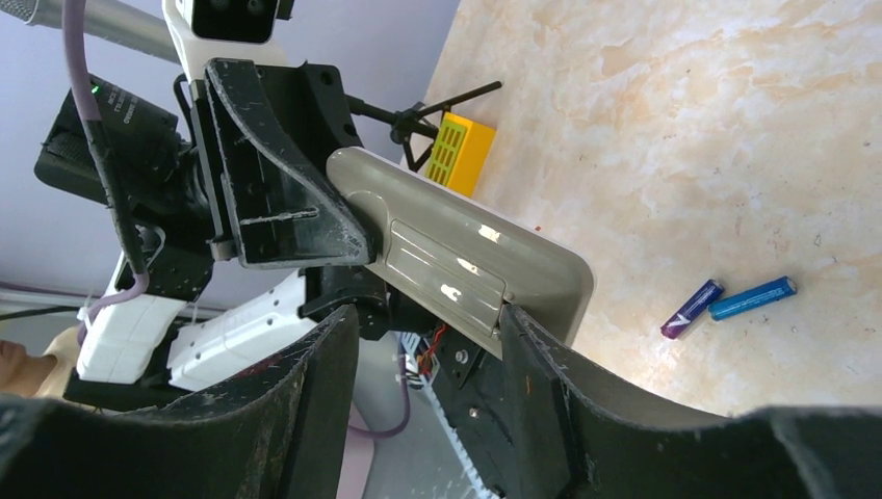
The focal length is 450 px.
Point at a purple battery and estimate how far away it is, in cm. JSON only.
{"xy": [711, 290], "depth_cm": 25.7}
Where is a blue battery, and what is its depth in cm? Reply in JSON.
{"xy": [776, 290], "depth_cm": 22.8}
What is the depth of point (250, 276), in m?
0.724
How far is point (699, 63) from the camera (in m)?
0.295
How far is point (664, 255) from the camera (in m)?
0.294
